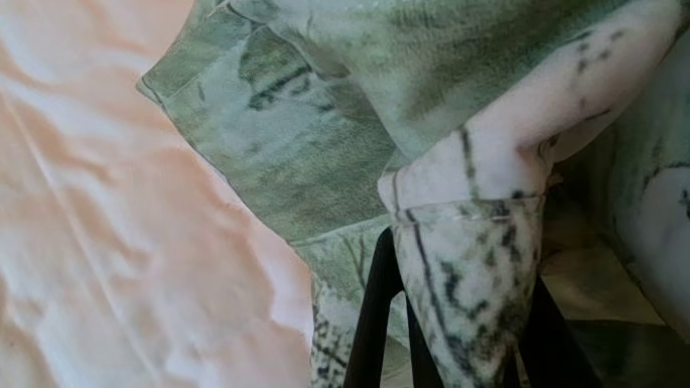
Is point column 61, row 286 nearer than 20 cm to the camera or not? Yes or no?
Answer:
no
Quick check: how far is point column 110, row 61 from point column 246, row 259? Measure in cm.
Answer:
I'd say 16.2 cm.
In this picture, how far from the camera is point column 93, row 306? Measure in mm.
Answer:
368 mm from the camera.
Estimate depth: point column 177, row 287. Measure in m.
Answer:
Maybe 0.376 m.
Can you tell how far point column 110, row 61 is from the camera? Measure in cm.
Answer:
About 43.6 cm.
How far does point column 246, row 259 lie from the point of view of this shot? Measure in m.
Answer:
0.386 m, roughly.
